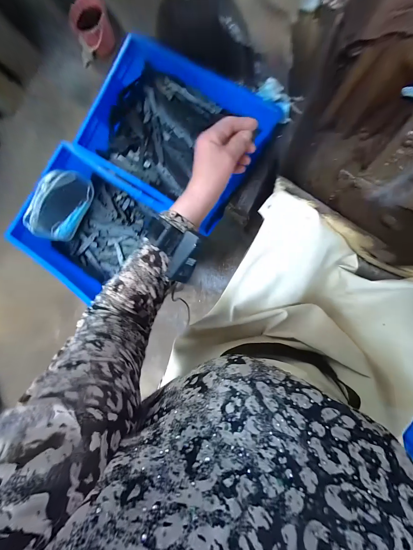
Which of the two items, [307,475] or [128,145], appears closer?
[307,475]

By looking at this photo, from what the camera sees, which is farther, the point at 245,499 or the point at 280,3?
the point at 280,3

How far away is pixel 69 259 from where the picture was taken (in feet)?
2.31

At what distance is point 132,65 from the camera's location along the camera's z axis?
1.788 feet

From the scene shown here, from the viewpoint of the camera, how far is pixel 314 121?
467 millimetres

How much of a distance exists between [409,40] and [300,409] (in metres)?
0.47

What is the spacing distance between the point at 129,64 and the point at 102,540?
791 millimetres

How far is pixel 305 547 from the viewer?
13.5 cm

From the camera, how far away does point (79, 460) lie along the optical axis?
0.13 metres

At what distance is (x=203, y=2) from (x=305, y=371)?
647mm

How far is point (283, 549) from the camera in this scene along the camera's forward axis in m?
0.13

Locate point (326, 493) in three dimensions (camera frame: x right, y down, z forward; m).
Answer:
(0.086, 0.158, 0.158)

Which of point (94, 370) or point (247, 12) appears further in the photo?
point (247, 12)

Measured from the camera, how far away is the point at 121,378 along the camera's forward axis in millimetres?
204

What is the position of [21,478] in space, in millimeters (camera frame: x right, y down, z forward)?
(-94, 104, 112)

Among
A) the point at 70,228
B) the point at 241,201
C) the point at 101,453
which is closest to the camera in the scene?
the point at 101,453

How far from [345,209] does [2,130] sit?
7.666 ft

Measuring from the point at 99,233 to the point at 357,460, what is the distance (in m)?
0.70

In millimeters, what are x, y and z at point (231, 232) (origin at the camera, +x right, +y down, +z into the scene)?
(139, -235, 1223)

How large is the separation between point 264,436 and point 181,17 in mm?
674

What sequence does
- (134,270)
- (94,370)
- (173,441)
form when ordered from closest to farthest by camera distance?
(173,441) → (94,370) → (134,270)

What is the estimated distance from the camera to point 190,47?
1.542 ft

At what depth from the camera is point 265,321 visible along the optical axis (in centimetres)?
38.5
